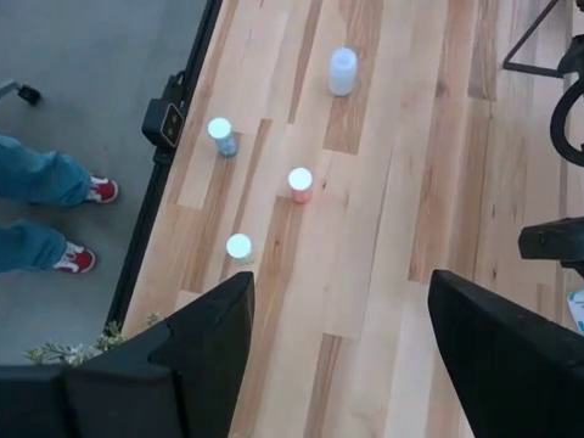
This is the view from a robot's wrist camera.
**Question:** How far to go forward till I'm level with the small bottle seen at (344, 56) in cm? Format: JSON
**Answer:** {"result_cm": 42.4}

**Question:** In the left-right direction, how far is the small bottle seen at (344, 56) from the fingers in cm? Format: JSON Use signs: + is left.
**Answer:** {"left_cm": -3.5}

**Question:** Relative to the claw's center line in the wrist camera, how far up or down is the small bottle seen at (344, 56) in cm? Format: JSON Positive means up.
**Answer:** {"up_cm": 7.7}

